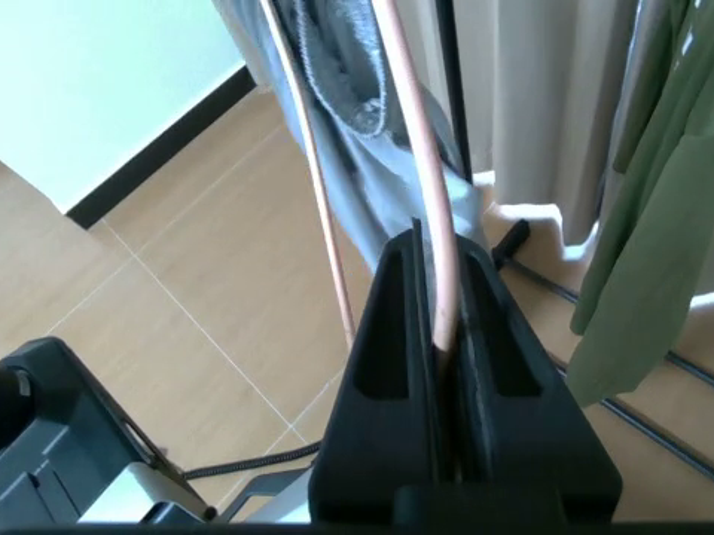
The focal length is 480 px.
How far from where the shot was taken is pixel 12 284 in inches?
66.19

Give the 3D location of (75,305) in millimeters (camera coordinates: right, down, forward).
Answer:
(-860, 116, 1547)

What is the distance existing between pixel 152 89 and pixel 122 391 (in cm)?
99.9

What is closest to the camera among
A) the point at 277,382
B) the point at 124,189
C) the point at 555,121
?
the point at 555,121

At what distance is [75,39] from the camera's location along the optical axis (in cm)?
144.9

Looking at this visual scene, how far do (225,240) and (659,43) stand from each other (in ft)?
3.853

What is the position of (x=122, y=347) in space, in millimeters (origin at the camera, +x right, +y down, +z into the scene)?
(-654, 224, 1409)

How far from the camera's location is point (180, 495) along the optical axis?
1.434ft

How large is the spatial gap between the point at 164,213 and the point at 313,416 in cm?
86.8

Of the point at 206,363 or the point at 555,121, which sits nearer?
the point at 555,121

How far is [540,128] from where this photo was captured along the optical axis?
856 mm

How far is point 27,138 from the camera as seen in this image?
149.3 centimetres

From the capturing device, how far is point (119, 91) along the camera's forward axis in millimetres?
1617

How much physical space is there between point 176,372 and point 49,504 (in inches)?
35.19

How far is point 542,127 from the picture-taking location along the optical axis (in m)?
0.850

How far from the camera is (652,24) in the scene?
582mm

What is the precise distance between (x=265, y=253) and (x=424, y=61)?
2.225ft

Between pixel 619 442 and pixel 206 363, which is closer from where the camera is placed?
pixel 619 442

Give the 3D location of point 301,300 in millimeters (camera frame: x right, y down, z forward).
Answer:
(-141, 87, 1265)

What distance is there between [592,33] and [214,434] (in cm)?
113.3

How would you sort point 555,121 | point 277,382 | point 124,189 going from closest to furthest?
point 555,121
point 277,382
point 124,189

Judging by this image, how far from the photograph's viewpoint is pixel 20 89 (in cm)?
141.1

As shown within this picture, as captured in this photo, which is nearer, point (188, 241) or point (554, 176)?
point (554, 176)
